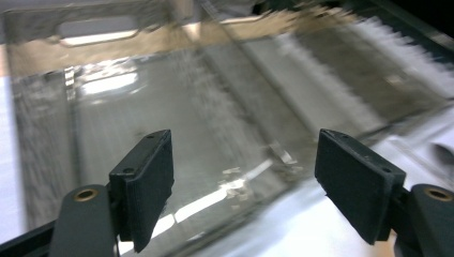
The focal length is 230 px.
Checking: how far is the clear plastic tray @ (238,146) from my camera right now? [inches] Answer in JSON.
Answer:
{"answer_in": 10}
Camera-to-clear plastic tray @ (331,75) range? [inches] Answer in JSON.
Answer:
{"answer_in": 13}
